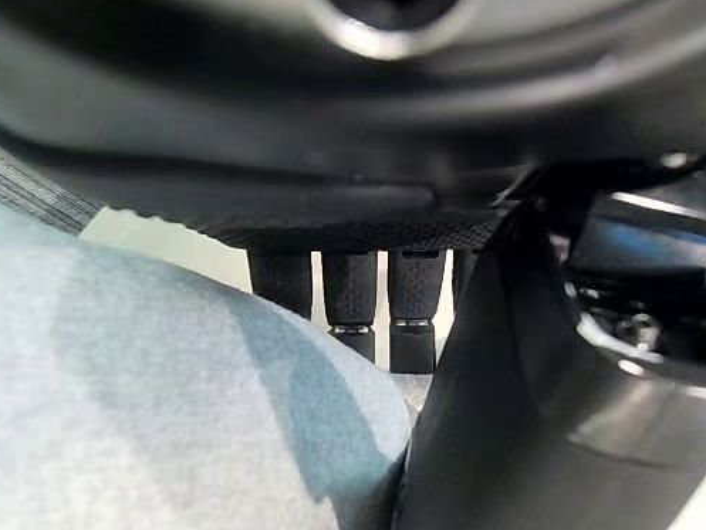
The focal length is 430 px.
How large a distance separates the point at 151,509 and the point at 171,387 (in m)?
0.02

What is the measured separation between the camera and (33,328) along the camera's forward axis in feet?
0.22

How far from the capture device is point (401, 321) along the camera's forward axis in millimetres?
147

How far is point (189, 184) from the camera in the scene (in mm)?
66

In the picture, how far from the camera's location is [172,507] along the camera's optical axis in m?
0.06

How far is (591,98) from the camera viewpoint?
4.4 cm

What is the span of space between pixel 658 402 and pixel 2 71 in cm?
8.0

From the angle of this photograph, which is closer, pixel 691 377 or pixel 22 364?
pixel 691 377

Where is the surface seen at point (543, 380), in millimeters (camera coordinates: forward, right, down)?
(46, 21, 13)

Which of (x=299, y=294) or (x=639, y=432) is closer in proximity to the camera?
(x=639, y=432)

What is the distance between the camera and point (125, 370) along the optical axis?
0.228 ft

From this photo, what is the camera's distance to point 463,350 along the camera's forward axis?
0.203 ft

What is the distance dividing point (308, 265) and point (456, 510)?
3.47 inches

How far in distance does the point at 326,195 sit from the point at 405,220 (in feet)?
0.06

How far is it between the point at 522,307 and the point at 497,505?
0.03 m

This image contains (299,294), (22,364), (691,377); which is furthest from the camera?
(299,294)

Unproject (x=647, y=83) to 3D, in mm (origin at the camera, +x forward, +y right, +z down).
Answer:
(43, 30, -18)

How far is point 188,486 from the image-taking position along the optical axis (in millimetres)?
64

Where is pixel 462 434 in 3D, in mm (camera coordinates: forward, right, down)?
(60, 16, 24)

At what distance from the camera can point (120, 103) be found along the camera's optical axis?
5.3cm

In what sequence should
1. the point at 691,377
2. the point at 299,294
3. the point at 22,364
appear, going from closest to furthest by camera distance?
the point at 691,377
the point at 22,364
the point at 299,294

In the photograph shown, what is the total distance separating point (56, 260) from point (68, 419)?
28mm
